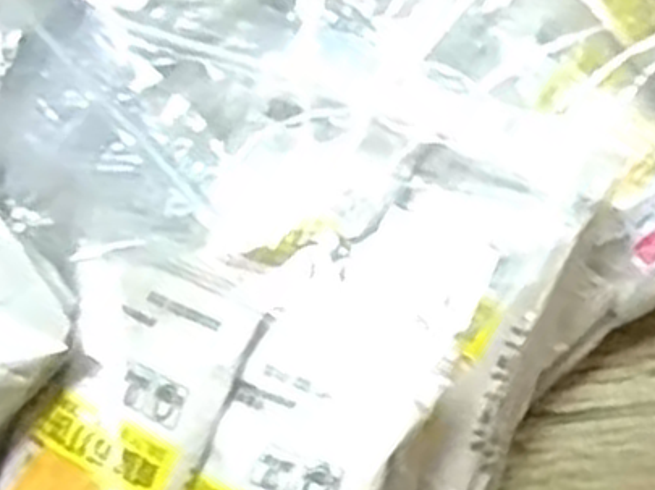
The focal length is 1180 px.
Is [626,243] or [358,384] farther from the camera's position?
[626,243]

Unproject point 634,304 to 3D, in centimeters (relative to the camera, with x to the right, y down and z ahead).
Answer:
(10.0, 1.9, 38.0)

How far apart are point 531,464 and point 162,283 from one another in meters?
0.135

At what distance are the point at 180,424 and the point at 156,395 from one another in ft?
0.038

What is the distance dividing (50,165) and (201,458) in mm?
100

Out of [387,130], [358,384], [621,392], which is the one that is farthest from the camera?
[621,392]

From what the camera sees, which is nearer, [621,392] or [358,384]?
[358,384]

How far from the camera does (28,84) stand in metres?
0.366

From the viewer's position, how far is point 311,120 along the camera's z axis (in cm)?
35.4

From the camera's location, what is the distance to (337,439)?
0.315 metres

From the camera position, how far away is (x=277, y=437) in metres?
0.323

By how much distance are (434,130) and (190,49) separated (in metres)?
0.076

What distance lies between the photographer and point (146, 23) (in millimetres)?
352

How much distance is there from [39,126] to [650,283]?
19.8 centimetres

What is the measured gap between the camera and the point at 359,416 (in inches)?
12.45

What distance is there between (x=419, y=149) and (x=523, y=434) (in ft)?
0.339

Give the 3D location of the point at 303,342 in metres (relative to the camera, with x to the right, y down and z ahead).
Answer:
(-0.007, 0.027, 0.327)

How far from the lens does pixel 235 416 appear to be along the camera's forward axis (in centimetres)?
32.9

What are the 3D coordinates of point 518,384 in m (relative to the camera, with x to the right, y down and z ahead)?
(0.057, 0.041, 0.347)

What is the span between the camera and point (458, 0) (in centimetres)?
36.5

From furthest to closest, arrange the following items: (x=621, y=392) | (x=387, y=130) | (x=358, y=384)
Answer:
1. (x=621, y=392)
2. (x=387, y=130)
3. (x=358, y=384)

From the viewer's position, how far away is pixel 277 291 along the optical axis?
1.079 ft
